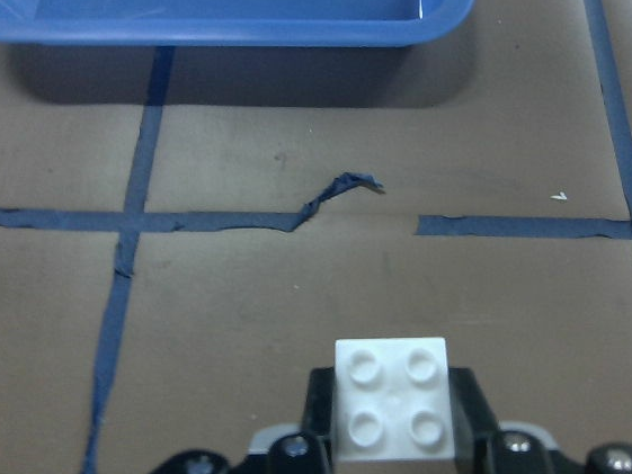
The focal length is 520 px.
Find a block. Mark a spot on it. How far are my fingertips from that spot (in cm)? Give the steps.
Where the fingertips would meet: pixel (392, 404), depth ≈ 16.0 cm
Block: pixel (391, 409), depth ≈ 14.2 cm
Forward = object depth - fingertip depth = 14.2 - 16.0 = -1.8 cm
Right of the fingertips ≈ -0.1 cm
Down from the fingertips ≈ -0.5 cm
Total distance = sqrt(forward^2 + right^2 + down^2) = sqrt((-1.8)^2 + (-0.1)^2 + (-0.5)^2) = 1.9 cm
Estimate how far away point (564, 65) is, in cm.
28.1
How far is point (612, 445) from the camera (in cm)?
10.9
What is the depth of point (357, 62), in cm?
28.2
